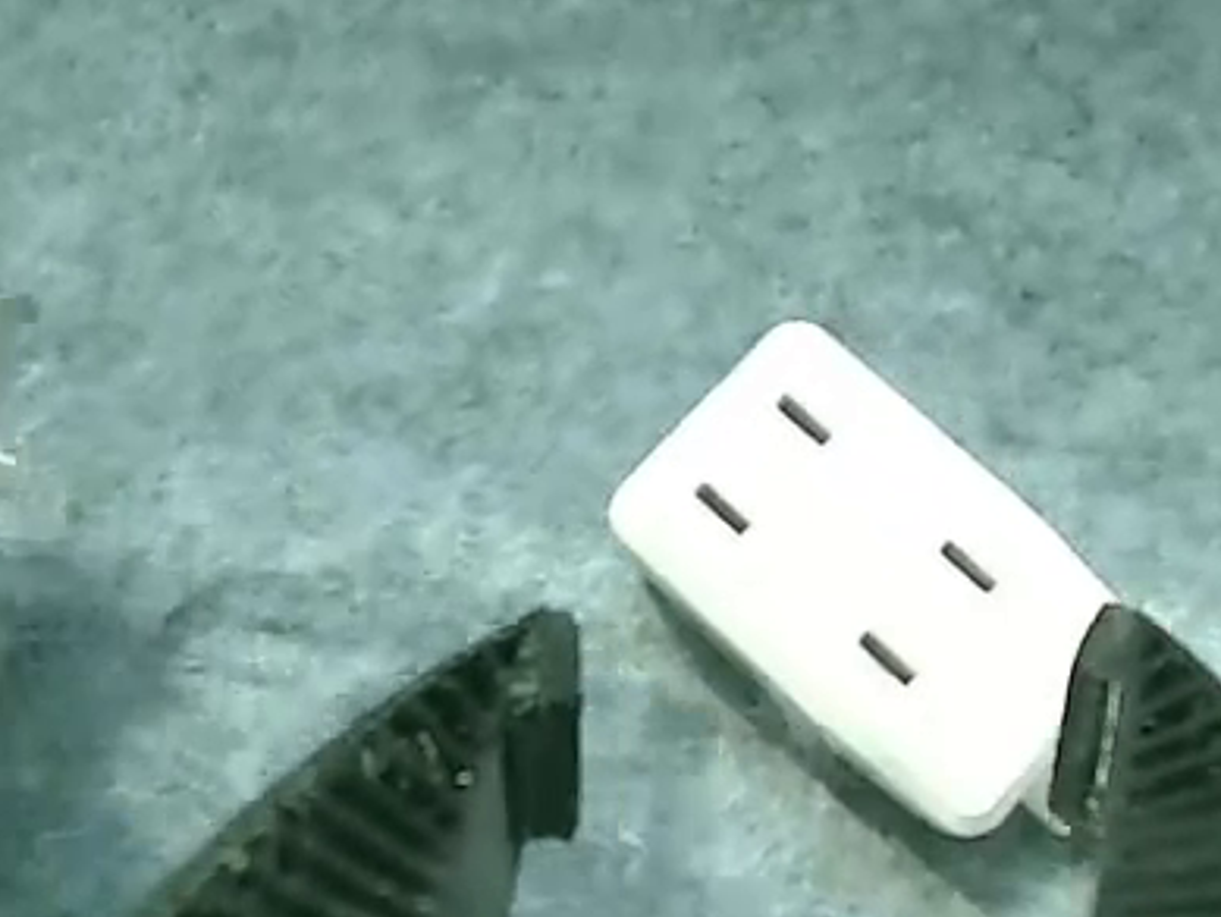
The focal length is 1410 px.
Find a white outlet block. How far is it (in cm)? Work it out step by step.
Pixel: (874, 579)
Opposite edges: (788, 702), (993, 476)
Span in pixels = √((993 − 788)² + (702 − 476)²) = 305 px
Real span ≈ 3.0 cm
Depth = focal length × real span ÷ span in pixels = 1410 × 3.0 ÷ 305 = 13.9 cm
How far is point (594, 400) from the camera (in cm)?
16.7
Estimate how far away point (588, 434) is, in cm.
16.6
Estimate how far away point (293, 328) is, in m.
0.172
